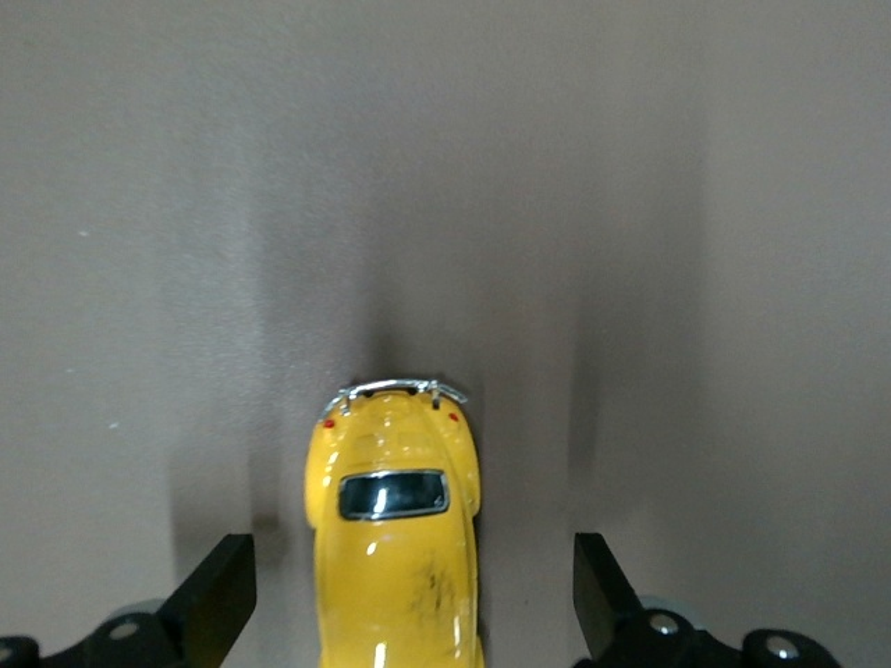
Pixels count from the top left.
### Is the car seen at (394, 543) less than 11cm away from the gripper tips or not? True or false?
True.

